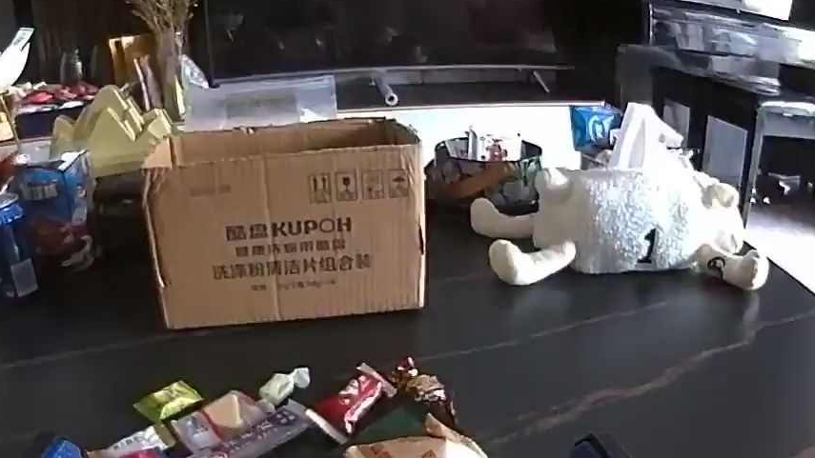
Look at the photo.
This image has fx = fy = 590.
For my lab report, what is the width of the cardboard box at (286, 221)?
9.0 inches.
Estimate, in the real 3D scene, the distance from the cardboard box at (286, 221) to the white plush toy at (651, 217).
14.6 inches.
Estimate depth: the white plush toy.
21.1 inches.
Could you estimate how far the cardboard box at (286, 221) is from the camera?
18.8 inches.
